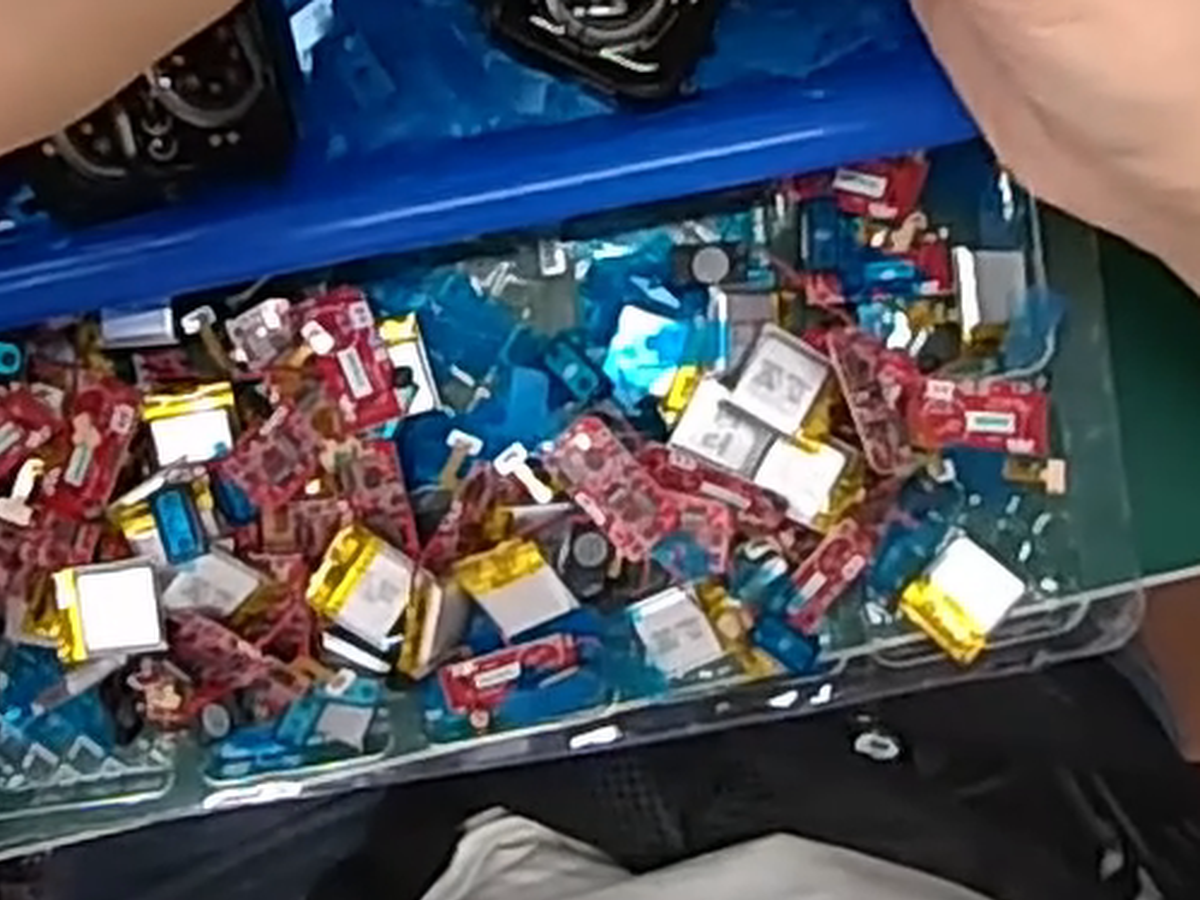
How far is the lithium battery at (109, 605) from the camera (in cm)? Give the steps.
Endpoints: (57, 617), (161, 603)
Actual size ≈ 2.0 cm
Apparent size = √((161 − 57)² + (617 − 603)²) = 105 px
Focal length ≈ 1460 px
Distance = focal length × actual size / apparent size = 1460 × 2.0 / 105 = 27.8 cm
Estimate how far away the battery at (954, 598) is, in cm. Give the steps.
Endpoints: (997, 558), (928, 637)
Actual size ≈ 2.2 cm
Apparent size = √((997 − 928)² + (637 − 558)²) = 105 px
Distance = focal length × actual size / apparent size = 1460 × 2.2 / 105 = 30.6 cm
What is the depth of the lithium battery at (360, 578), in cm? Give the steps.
Endpoints: (387, 540), (339, 627)
Actual size ≈ 2.0 cm
Apparent size = √((387 − 339)² + (627 − 540)²) = 99 px
Distance = focal length × actual size / apparent size = 1460 × 2.0 / 99 = 29.5 cm
